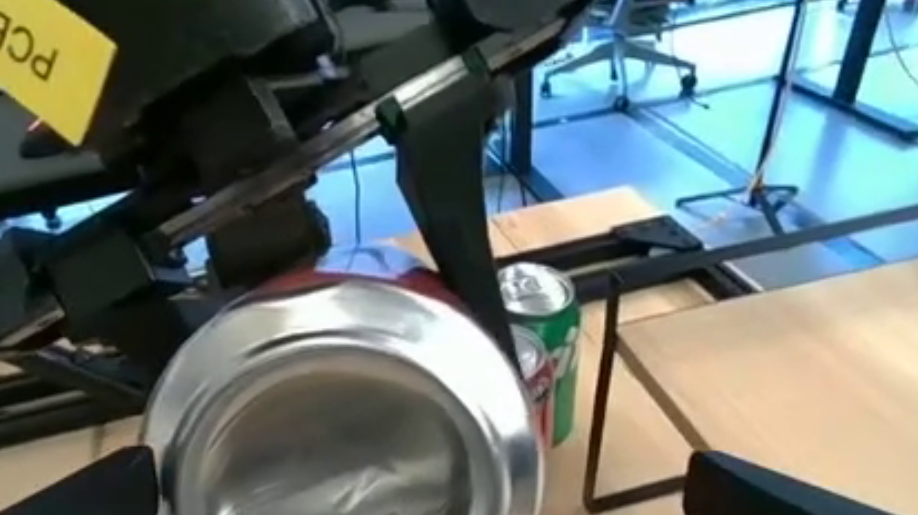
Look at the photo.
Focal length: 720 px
Which way should I jog the tool to line it up with the green can at pixel 539,289, left or right?

Right.

how far do I still have to push forward to be even with the green can at pixel 539,289
Use centimeters. Roughly is fine.

Approx. 33 cm.

